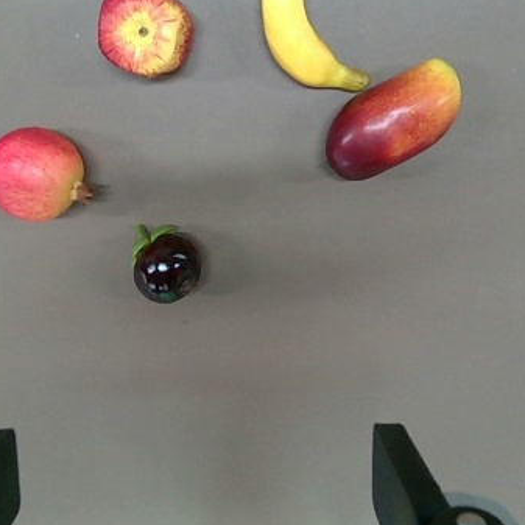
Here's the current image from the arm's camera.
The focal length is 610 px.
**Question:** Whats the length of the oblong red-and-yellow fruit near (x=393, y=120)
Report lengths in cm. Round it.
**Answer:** 11 cm

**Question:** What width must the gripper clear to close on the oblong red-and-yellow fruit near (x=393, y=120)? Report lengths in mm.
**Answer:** 62 mm

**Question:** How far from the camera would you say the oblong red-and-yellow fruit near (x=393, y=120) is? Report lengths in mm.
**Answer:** 464 mm

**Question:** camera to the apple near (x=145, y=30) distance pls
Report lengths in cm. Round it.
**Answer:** 44 cm

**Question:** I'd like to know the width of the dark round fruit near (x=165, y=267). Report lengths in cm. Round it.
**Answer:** 6 cm

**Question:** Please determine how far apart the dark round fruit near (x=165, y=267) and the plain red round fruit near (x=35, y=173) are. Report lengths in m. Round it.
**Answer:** 0.13 m

